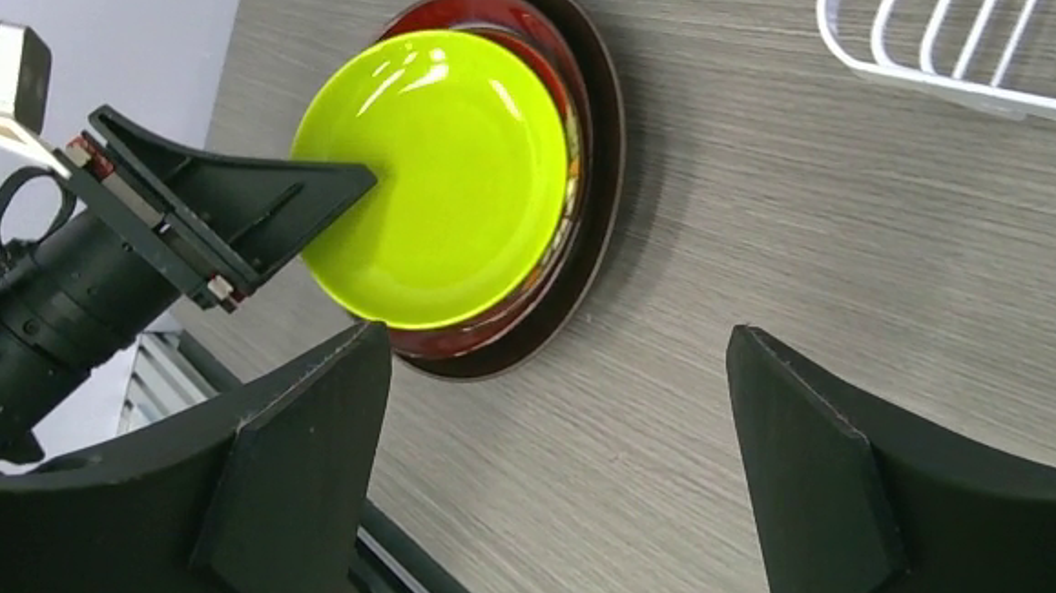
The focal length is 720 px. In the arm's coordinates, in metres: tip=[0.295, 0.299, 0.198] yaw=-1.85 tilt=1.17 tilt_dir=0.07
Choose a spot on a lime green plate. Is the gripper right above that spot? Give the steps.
Lime green plate: pixel (442, 112)
Spot straight below the gripper: (840, 364)
Offset right in the picture ≈ -0.177 m
Offset up in the picture ≈ 0.128 m
Picture right, in the arm's axes = (cos(yaw), sin(yaw)) = (cos(-1.85), sin(-1.85)) = (-0.276, -0.961)
Picture up, in the arm's axes = (-sin(yaw), cos(yaw)) = (0.961, -0.276)
Move = offset right × picture right + offset up × picture up = -0.177 × (-0.276, -0.961) + 0.128 × (0.961, -0.276) = (0.172, 0.135) m
New position = tip + move = (0.295, 0.299) + (0.172, 0.135) = (0.467, 0.434) m
Length of the move = √(0.172² + 0.135²) = 0.219 m
Lined up (within 0.02 m)? 0.219 ≥ 0.02, so no
